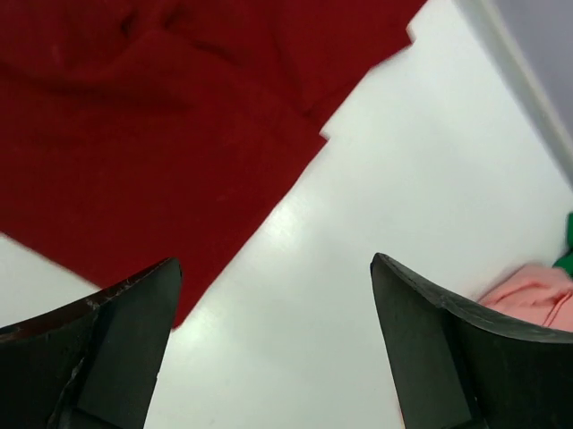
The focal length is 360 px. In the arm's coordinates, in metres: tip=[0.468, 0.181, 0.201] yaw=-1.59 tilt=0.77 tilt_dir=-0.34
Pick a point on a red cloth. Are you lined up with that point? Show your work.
Red cloth: at (162, 117)
Going straight down, the gripper lands at: (228, 213)
Offset right in the image ≈ -0.047 m
Offset up in the image ≈ 0.077 m
Image right, in the arm's axes = (cos(yaw), sin(yaw)) = (cos(-1.59), sin(-1.59)) = (-0.019, -1.000)
Image up, in the arm's axes = (-sin(yaw), cos(yaw)) = (1.000, -0.019)
Move = offset right × image right + offset up × image up = -0.047 × (-0.019, -1.000) + 0.077 × (1.000, -0.019) = (0.078, 0.046) m
New position = tip + move = (0.468, 0.181) + (0.078, 0.046) = (0.546, 0.227) m
Distance to move = √(0.078² + 0.046²) = 0.091 m
Lined up (within 0.02 m)? 0.091 ≥ 0.02, so no
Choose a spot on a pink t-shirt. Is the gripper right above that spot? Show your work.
Pink t-shirt: at (528, 296)
Going straight down, the gripper lands at: (228, 213)
Offset right in the image ≈ 0.329 m
Offset up in the image ≈ -0.110 m
Image right, in the arm's axes = (cos(yaw), sin(yaw)) = (cos(-1.59), sin(-1.59)) = (-0.019, -1.000)
Image up, in the arm's axes = (-sin(yaw), cos(yaw)) = (1.000, -0.019)
Move = offset right × image right + offset up × image up = 0.329 × (-0.019, -1.000) + (-0.110) × (1.000, -0.019) = (-0.116, -0.327) m
New position = tip + move = (0.468, 0.181) + (-0.116, -0.327) = (0.352, -0.146) m
Distance to move = √((-0.116)² + (-0.327)²) = 0.347 m
Lined up (within 0.02 m)? 0.347 ≥ 0.02, so no
